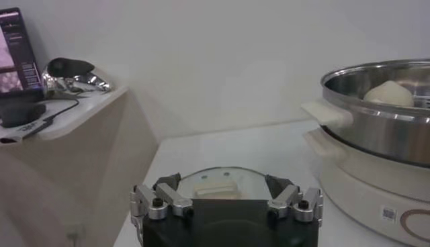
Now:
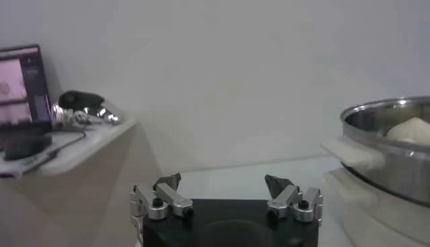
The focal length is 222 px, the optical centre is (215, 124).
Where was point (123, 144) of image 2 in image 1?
[116, 111]
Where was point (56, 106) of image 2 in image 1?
[45, 74]
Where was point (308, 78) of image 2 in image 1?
[297, 43]
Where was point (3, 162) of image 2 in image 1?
[2, 128]
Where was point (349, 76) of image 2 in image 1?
[337, 40]
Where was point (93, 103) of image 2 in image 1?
[83, 71]
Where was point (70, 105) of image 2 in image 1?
[60, 72]
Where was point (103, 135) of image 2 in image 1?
[96, 102]
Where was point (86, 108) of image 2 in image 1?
[76, 76]
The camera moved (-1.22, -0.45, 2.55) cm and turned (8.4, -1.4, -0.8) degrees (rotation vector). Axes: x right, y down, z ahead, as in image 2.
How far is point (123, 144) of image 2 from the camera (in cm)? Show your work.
In image 1: (116, 111)
Lens distortion: small
With the camera's turn undone = (116, 111) rotated by (-8.4, 1.4, 0.8) degrees = (122, 142)
Parallax in y = 142 - 144 = -2 px, too small to triangulate
Depth by eye ≈ 72.8 cm
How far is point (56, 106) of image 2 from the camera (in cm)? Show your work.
In image 1: (45, 74)
Lens distortion: small
With the camera's turn undone = (45, 74) rotated by (-8.4, 1.4, 0.8) degrees = (58, 106)
Parallax in x = 58 - 56 = 2 px, too small to triangulate
Depth by eye ≈ 62.0 cm
